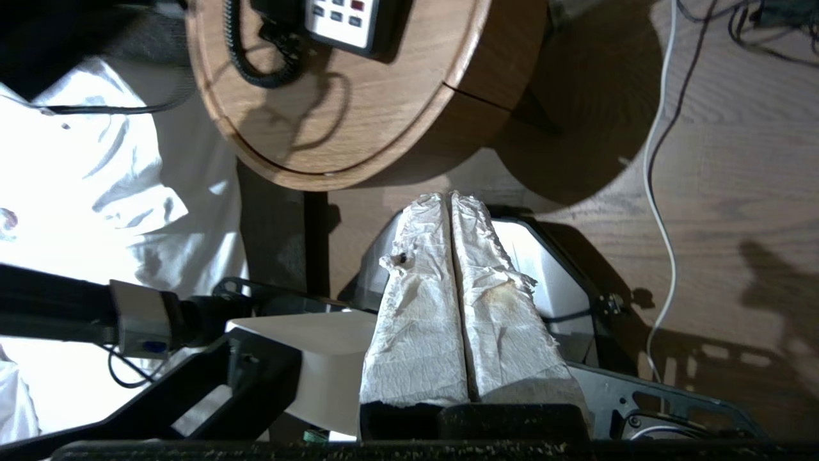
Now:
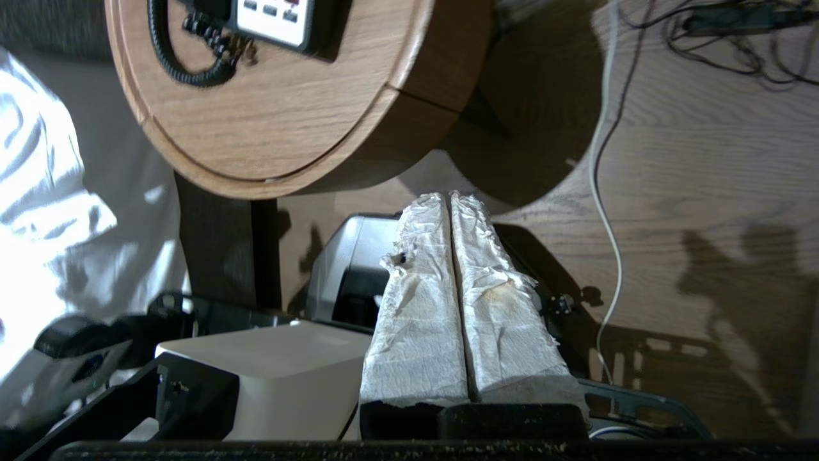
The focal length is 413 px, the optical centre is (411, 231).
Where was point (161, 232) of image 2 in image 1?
[224, 223]
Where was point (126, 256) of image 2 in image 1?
[193, 244]
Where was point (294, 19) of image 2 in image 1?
[359, 23]
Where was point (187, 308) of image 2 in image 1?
[247, 293]
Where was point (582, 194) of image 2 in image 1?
[635, 194]
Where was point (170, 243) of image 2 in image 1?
[231, 234]
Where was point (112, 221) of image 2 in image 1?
[184, 212]
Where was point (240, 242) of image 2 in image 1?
[294, 235]
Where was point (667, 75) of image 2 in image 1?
[732, 70]
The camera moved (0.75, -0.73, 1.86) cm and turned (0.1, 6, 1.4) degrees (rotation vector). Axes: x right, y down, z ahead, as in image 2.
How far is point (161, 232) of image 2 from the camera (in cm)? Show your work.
Same point in image 1: (224, 223)
Lens distortion: small
Corrected for the turn = (224, 223) rotated by (-0.1, -6, -1.4) degrees = (169, 229)
Shift in x = 169 - 161 = 8 px, too small to triangulate
Depth by eye ~ 81.8 cm
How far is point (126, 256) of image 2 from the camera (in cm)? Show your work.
Same point in image 1: (193, 244)
Lens distortion: small
Corrected for the turn = (193, 244) rotated by (-0.1, -6, -1.4) degrees = (135, 252)
Shift in x = 135 - 126 = 9 px, too small to triangulate
Depth by eye ~ 75.6 cm
